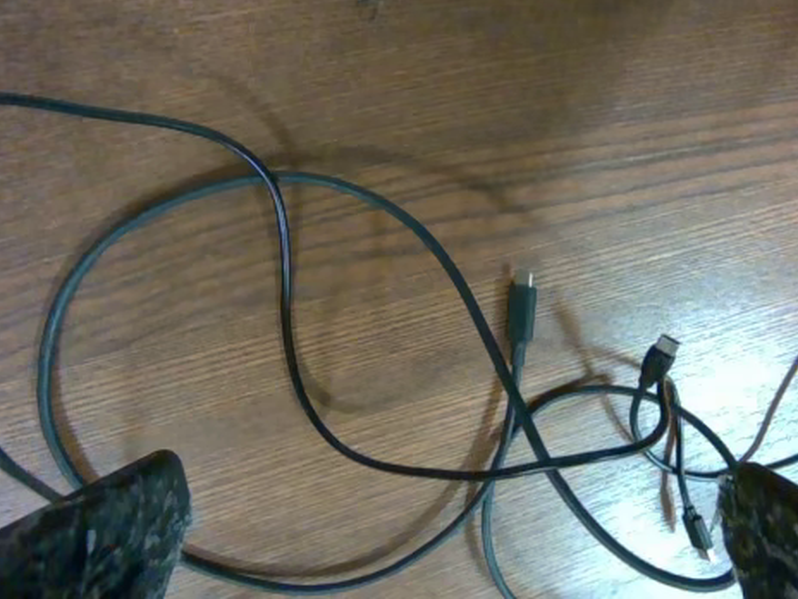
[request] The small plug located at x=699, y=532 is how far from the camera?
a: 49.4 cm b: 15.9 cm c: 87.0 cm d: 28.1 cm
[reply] d
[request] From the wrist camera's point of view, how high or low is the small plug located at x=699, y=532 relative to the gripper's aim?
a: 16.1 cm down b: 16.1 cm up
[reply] a
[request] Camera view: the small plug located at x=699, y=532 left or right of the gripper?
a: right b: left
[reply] a
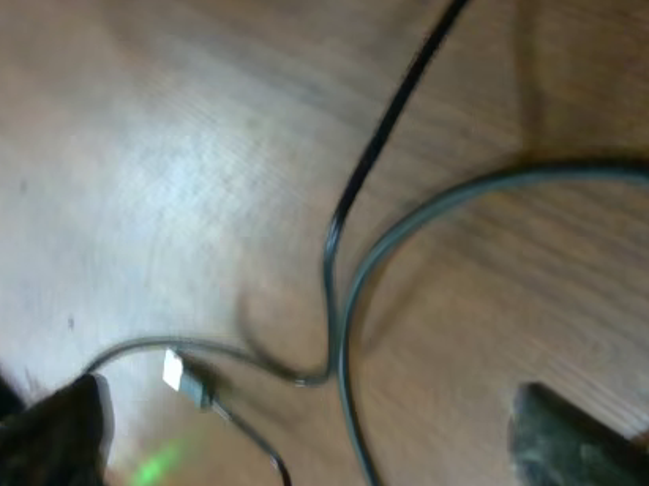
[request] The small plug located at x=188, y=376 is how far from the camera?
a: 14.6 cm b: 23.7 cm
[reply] b
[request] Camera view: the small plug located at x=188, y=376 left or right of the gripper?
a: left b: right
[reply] a
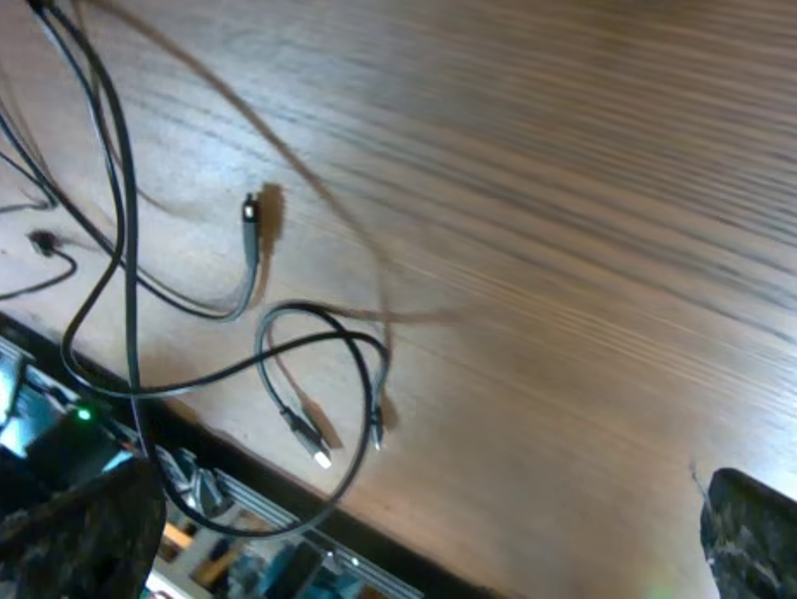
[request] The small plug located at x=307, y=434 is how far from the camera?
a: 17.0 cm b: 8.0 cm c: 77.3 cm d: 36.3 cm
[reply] d
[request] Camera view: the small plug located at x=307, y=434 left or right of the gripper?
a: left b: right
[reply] a
